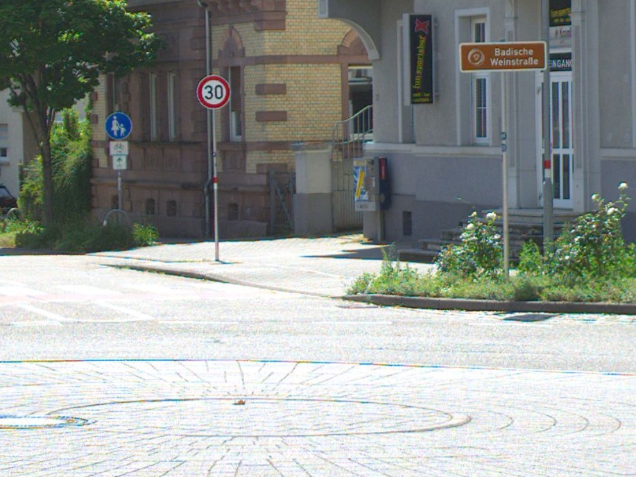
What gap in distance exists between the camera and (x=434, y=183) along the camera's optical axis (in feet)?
148

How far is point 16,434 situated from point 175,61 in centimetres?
4303

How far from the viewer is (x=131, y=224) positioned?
51.8 m

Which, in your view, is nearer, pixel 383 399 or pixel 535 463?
pixel 535 463

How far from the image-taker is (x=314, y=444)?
39.8ft

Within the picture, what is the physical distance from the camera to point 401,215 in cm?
4612

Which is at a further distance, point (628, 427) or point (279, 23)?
point (279, 23)

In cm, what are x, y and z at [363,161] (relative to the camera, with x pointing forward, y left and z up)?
(5015, -96, 161)

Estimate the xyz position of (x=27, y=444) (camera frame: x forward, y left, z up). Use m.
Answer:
(12.11, 1.48, -1.04)

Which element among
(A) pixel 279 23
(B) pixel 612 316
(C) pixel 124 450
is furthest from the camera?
(A) pixel 279 23

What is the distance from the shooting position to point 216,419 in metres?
13.5

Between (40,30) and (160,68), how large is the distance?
17.5 feet

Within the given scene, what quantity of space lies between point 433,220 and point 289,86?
10542 mm

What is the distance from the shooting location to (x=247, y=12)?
176 feet

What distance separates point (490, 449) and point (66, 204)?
45.3 meters

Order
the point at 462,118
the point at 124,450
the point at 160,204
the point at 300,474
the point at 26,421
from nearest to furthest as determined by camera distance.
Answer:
the point at 300,474 → the point at 124,450 → the point at 26,421 → the point at 462,118 → the point at 160,204

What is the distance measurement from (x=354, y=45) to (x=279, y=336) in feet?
104

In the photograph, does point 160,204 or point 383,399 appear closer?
point 383,399

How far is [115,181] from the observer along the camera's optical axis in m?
62.3

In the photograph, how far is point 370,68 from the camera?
53077 mm

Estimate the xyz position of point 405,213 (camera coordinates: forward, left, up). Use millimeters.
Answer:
(46121, -1697, 490)

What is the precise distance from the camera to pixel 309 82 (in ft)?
172

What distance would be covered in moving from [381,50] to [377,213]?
4.65 metres
